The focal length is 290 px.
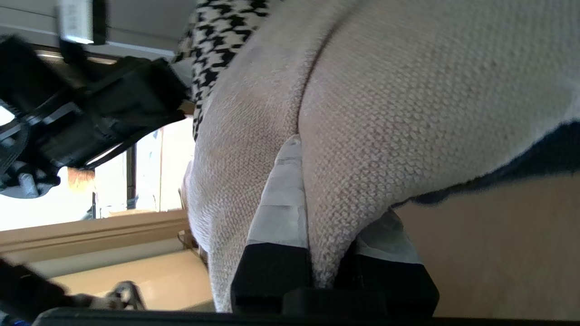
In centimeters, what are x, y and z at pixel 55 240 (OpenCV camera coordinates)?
(-104.8, 33.3, 126.7)

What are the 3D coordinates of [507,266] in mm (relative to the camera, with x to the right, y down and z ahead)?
(319, 150, 427)

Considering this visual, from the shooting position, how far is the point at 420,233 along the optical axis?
54.0 cm

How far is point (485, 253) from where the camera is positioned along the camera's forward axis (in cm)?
45.1

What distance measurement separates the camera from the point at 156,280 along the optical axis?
1.30m

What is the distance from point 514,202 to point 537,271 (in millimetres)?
97

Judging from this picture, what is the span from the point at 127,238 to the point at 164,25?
127.4cm

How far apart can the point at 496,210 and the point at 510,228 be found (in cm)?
3.0

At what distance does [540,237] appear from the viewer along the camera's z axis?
395 mm

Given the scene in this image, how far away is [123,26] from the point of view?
0.42 m

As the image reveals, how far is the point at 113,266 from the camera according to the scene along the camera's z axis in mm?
1346

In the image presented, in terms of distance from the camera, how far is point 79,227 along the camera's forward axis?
1336 mm

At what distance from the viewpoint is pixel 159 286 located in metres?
1.26

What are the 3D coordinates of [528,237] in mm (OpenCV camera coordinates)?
(332, 103, 405)

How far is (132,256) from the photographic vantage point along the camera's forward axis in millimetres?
1407

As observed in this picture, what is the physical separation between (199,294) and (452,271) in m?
1.08
